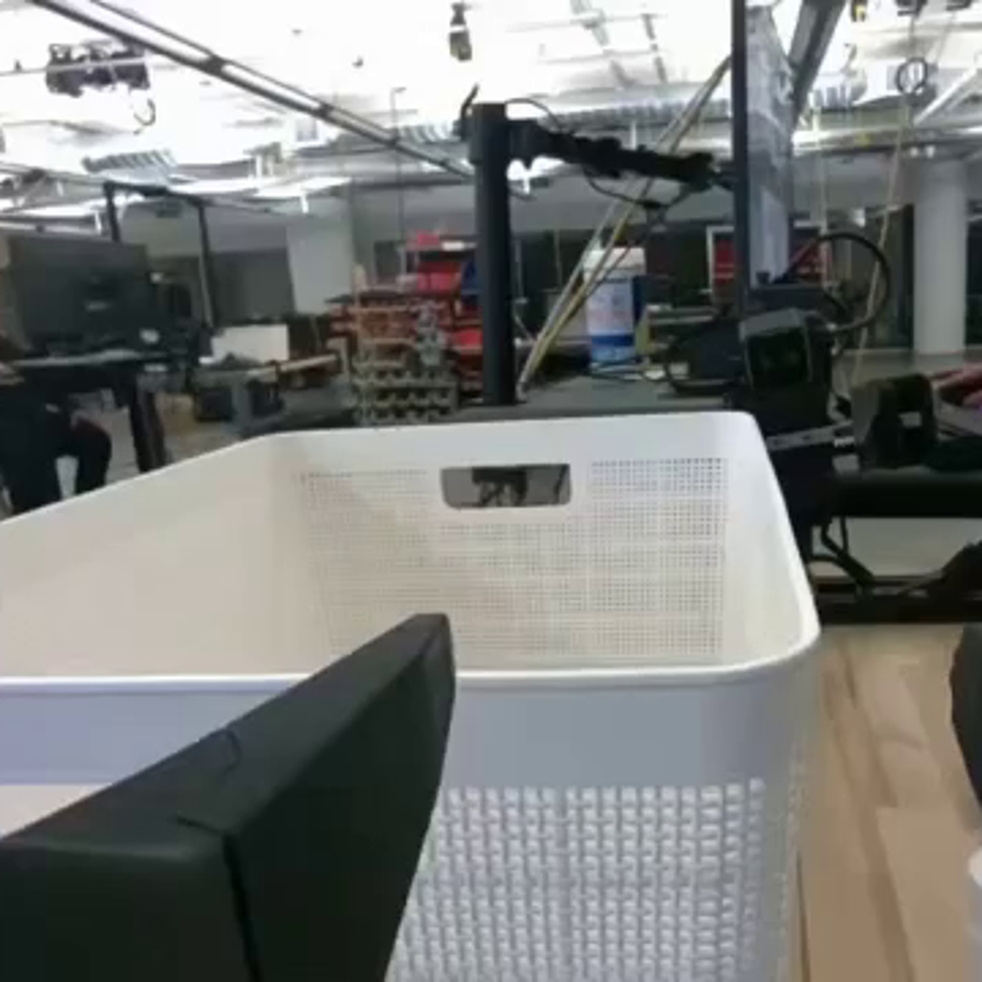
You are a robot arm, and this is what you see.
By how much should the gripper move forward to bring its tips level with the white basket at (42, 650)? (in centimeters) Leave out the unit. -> 20.1
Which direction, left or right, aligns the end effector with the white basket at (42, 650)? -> left
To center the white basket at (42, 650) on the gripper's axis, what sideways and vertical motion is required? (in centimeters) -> 23.5 left, 11.5 down
